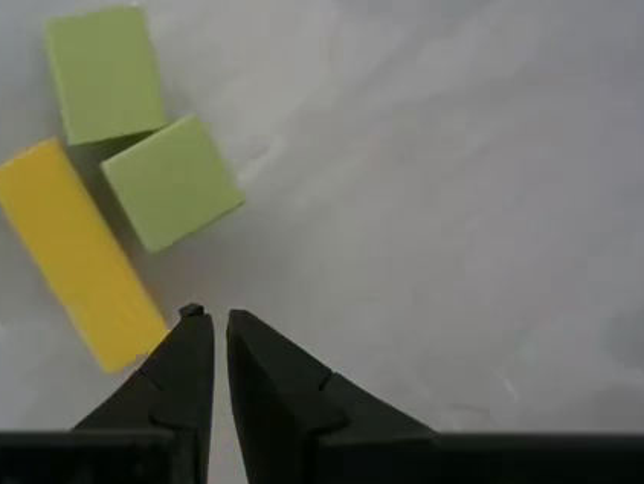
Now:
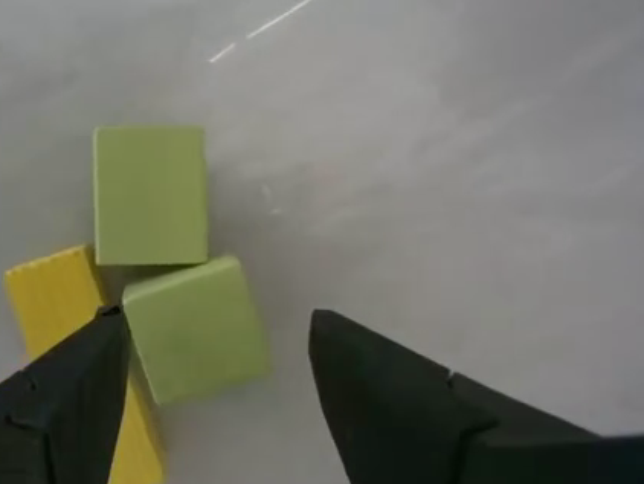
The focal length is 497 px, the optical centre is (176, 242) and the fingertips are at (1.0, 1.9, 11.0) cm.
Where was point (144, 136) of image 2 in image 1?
[89, 20]
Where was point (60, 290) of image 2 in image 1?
[40, 179]
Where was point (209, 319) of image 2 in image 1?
[181, 169]
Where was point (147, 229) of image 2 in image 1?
[109, 104]
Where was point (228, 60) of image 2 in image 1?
out of view
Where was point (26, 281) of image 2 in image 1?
[7, 178]
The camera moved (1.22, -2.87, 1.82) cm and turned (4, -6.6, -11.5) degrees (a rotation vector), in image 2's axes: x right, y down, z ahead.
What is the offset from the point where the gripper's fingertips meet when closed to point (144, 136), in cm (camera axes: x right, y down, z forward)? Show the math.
Match in image 1: (89, 20)
Lens distortion: small
With the camera's turn undone = (89, 20) rotated by (-4, 6.6, 11.5) degrees = (189, 55)
Parallax in y = 55 - 136 = -81 px
Pixels from centre = 55 - 242 = -187 px
Depth = (focal length * move down - pixels from centre * move ahead) / parallax = (497 * (-2.87) - (-187) * 1.82) / (-81) = (-1426.39 - (-340.34)) / (-81) = -1086.05 / (-81) = 13.4 cm
Right of the camera = (x - centre x) * depth / focal length = (144 - 176) * 13.4 / 497 = -0.9 cm
Down from the camera = (y - centre y) * depth / focal length = (136 - 242) * 13.4 / 497 = -2.9 cm
Offset = (right, down, depth) - fingertips = (-0.9, -2.9, 13.4) - (1.0, 1.9, 11.0) = (-1.9, -4.8, 2.4) cm
Would closing now pinch that exact spot? no
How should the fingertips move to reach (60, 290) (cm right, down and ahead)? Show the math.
Match in image 1: (40, 179)
Lens distortion: small
With the camera's turn undone = (40, 179) rotated by (-4, 6.6, 11.5) degrees = (112, 195)
Parallax in y = 195 - 290 = -95 px
Pixels from centre = 195 - 242 = -47 px
Depth = (focal length * move down - pixels from centre * move ahead) / parallax = (497 * (-2.87) - (-47) * 1.82) / (-95) = (-1426.39 - (-85.54)) / (-95) = -1340.85 / (-95) = 14.1 cm
Right of the camera = (x - centre x) * depth / focal length = (60 - 176) * 14.1 / 497 = -3.3 cm
Down from the camera = (y - centre y) * depth / focal length = (290 - 242) * 14.1 / 497 = 1.4 cm
Offset = (right, down, depth) - fingertips = (-3.3, 1.4, 14.1) - (1.0, 1.9, 11.0) = (-4.3, -0.5, 3.1) cm
Would closing now pinch that exact spot? no
